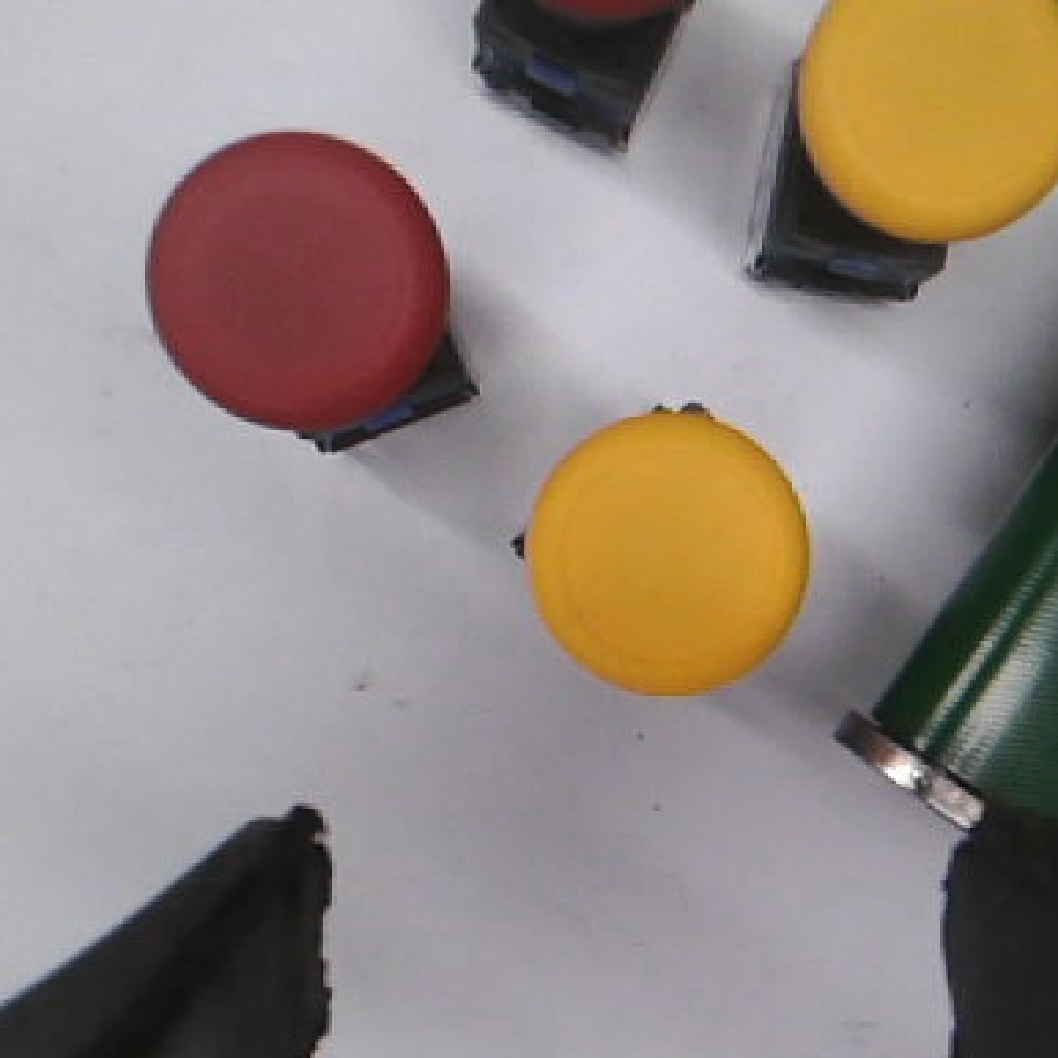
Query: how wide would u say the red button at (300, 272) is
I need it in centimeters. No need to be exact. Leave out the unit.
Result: 4
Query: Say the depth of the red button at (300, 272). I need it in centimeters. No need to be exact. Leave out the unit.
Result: 17
